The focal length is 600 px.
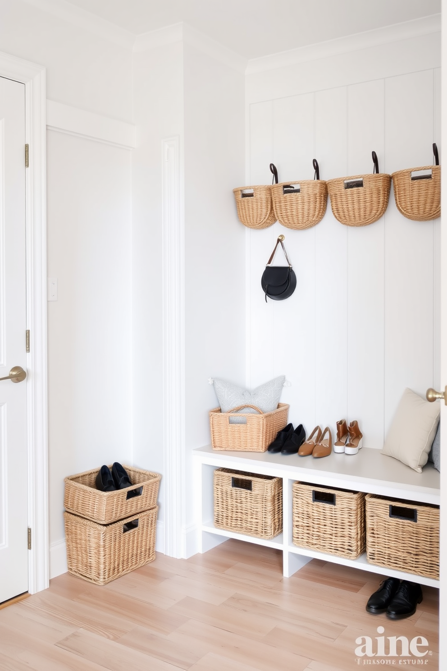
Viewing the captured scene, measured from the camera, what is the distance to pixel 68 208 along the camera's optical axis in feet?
9.14

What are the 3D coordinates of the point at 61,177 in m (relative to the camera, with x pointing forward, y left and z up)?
(2.75, 0.74, 0.72)

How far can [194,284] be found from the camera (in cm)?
300

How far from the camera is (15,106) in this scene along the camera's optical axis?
2486 millimetres

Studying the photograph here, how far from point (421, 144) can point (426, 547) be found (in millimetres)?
1825

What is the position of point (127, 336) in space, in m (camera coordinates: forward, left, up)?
(3.14, 0.50, 0.00)

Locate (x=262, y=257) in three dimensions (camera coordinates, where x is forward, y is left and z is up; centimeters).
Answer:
(339, -22, 44)

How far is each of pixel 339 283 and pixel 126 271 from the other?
3.65 ft

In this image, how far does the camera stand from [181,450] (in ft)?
9.70

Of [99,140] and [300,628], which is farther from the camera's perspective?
[99,140]

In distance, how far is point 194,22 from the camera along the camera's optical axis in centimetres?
284

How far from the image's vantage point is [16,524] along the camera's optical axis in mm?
2551

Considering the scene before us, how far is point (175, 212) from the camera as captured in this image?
2.93m

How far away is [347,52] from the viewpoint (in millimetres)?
3020

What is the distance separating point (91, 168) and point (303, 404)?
64.6 inches

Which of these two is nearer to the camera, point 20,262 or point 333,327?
point 20,262

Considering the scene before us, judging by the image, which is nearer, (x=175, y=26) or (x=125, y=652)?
(x=125, y=652)

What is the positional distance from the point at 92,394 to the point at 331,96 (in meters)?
1.95

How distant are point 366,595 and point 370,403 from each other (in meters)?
0.91

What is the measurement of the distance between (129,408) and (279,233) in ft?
4.12

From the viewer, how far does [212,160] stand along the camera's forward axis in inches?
123
